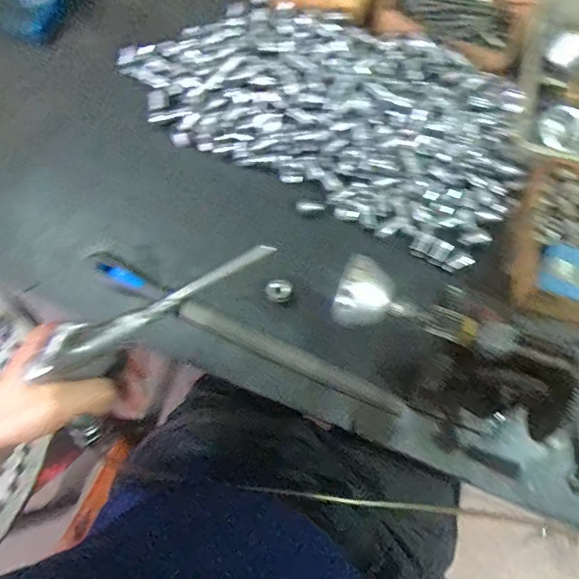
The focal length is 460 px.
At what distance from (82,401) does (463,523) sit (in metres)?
0.983

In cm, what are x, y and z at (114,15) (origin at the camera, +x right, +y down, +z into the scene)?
(-28.9, -45.3, 75.6)

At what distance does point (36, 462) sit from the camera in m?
0.502

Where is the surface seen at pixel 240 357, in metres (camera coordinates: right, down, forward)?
(-0.053, 0.073, 0.491)

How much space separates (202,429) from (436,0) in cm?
60.9

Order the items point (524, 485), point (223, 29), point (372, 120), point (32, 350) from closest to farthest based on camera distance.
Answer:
point (32, 350) → point (524, 485) → point (372, 120) → point (223, 29)

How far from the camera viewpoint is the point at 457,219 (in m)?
0.509

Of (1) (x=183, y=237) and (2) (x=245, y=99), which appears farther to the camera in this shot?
(1) (x=183, y=237)

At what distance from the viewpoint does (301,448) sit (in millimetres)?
587

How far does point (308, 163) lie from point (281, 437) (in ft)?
1.114

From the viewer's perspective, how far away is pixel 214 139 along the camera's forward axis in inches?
21.29

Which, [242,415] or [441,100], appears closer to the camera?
[441,100]

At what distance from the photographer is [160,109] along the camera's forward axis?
1.835ft

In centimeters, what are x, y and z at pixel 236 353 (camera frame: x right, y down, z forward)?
(-5.6, 6.8, 48.9)

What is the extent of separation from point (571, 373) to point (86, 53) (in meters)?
0.809

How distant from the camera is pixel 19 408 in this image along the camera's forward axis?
284 millimetres

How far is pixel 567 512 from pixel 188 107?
59.1cm

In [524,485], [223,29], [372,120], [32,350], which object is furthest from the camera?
[223,29]

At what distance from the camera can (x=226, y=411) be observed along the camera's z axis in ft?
1.898

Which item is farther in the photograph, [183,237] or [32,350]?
[183,237]

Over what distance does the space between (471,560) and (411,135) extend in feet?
3.041

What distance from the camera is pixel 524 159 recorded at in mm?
516

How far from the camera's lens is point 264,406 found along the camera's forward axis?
595 mm
